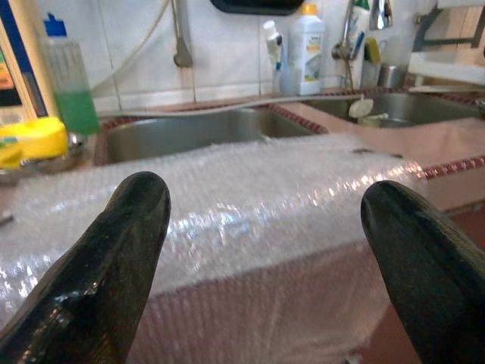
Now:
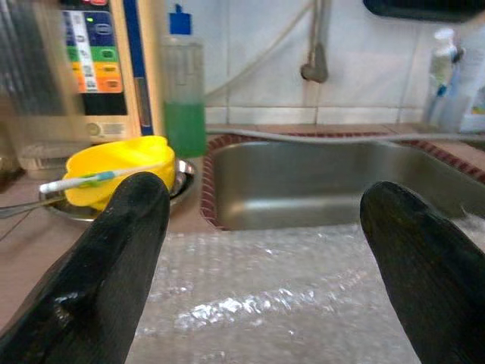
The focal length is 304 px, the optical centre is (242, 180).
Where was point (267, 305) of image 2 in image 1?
hidden
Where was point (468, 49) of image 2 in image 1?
[294, 34]
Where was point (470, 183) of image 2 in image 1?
[296, 127]
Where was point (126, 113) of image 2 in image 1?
[21, 104]
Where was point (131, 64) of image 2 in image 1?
[17, 63]
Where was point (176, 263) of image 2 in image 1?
[71, 184]
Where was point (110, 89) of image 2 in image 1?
[2, 86]
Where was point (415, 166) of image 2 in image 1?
[269, 123]
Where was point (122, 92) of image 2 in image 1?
[14, 88]
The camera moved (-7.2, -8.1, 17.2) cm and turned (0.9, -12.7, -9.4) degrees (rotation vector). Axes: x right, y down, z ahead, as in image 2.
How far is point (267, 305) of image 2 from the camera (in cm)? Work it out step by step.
Same point in image 1: hidden, so can't triangulate
Estimated depth ≈ 19.9 cm
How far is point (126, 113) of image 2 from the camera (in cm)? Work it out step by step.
Same point in image 1: (21, 104)
Lens distortion: small
Without the rotation = (21, 104) rotated by (-0.9, 12.7, 9.4) degrees = (124, 92)
Parallax in y = 92 - 113 = -21 px
Pixels from centre = 92 - 180 = -88 px
Depth = (focal length * move down - pixels from centre * move ahead) / parallax = (304 * (-8.1) - (-88) * 17.2) / (-21) = (-2462.4 - (-1513.6)) / (-21) = -948.8 / (-21) = 45.2 cm
